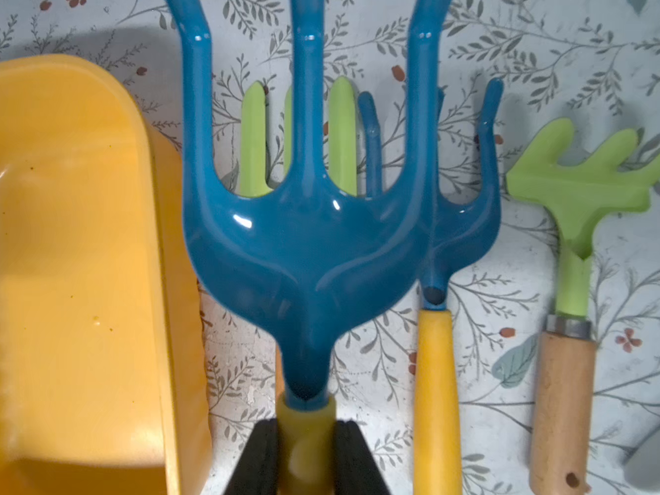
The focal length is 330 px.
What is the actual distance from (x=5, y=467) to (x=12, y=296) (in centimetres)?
10.2

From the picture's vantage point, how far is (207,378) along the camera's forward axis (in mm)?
208

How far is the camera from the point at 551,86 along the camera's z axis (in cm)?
20.4

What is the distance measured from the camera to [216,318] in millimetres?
209

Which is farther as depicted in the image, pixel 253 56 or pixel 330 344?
pixel 253 56

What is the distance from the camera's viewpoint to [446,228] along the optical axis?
0.194 m

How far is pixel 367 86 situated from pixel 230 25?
9.7 centimetres

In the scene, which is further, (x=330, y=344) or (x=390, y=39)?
(x=390, y=39)

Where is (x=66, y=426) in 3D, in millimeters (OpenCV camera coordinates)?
(-173, 109, 208)

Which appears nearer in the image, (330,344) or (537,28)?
(330,344)

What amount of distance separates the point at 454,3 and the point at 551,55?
0.210ft

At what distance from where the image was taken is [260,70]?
212 millimetres

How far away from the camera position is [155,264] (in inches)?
5.63

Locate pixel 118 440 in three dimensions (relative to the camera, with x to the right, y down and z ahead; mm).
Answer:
(-137, 117, 207)

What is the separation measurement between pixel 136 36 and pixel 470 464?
331mm

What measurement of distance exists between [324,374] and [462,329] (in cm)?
14.4

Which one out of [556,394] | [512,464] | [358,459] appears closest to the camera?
[358,459]

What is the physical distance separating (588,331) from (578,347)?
0.034ft

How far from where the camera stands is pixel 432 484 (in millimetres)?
183

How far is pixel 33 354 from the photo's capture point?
0.211 m

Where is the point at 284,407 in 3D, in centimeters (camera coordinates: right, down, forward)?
(-1.2, 3.7, 8.2)

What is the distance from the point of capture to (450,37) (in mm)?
207

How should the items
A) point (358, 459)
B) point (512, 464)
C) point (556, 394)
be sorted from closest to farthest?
point (358, 459) < point (556, 394) < point (512, 464)
